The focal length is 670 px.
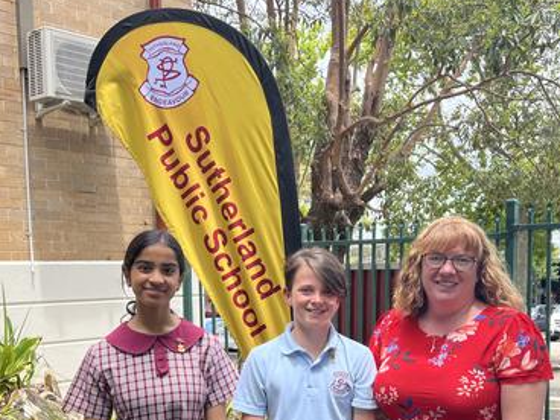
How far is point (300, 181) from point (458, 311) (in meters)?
12.5

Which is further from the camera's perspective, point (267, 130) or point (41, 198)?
point (41, 198)

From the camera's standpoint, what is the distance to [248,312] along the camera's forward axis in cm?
475

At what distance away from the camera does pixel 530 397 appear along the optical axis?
202 cm

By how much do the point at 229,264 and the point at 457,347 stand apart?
9.11 ft

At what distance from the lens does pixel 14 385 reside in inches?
203

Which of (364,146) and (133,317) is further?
(364,146)

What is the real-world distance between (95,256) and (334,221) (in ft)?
18.5

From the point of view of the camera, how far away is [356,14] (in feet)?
37.4

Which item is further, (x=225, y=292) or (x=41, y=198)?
(x=41, y=198)

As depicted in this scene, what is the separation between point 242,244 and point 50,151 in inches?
115

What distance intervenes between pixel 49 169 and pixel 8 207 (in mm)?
553

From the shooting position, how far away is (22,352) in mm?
5243

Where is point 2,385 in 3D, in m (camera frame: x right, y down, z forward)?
(-2.10, 1.33, 5.09)

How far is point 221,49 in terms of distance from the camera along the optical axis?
4.78m

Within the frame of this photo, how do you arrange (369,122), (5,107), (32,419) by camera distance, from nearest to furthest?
(32,419) → (5,107) → (369,122)

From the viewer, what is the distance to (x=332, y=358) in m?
2.34

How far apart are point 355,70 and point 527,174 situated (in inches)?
148

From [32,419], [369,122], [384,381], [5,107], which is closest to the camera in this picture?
[384,381]

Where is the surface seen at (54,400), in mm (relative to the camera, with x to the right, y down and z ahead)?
(-1761, 1491, 5238)

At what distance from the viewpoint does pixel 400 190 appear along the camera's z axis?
15050 millimetres

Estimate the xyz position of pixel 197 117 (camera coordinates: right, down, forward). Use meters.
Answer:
(-0.58, -0.65, 4.79)

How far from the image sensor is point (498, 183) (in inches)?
479
